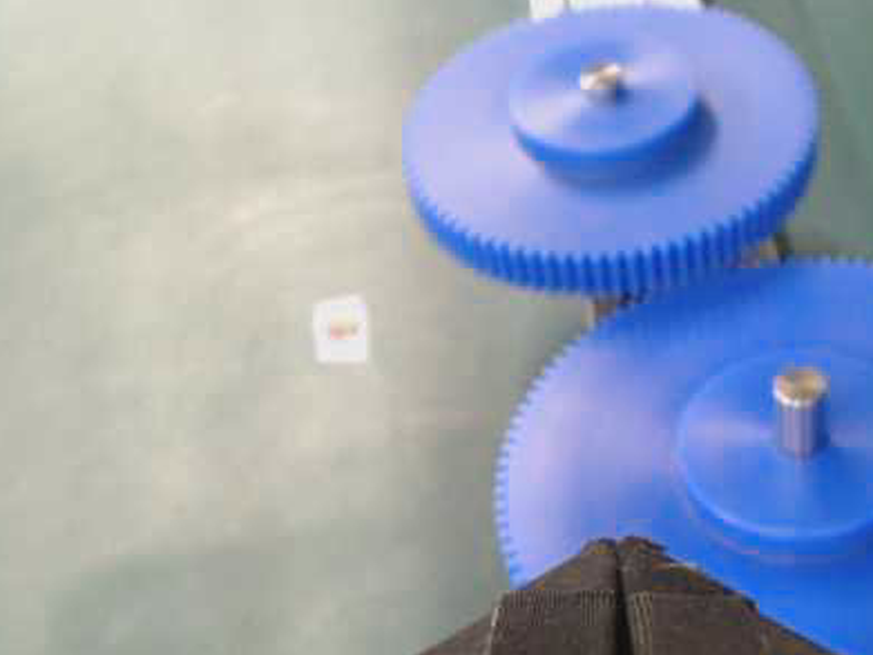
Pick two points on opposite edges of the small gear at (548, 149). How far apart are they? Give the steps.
Real size ~ 12.2 cm
Edge pixels: (403, 149), (813, 149)
Size in pixels = 813 - 403 = 410 px
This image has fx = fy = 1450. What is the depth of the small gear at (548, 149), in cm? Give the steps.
Depth = focal length * real size / size in pixels = 1450 * 12.2 / 410 = 43.1 cm
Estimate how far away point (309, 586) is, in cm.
42.5
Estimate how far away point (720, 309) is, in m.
0.40
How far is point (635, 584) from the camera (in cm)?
13.7
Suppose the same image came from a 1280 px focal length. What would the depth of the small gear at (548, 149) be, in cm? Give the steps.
Depth = focal length * real size / size in pixels = 1280 * 12.2 / 410 = 38.1 cm
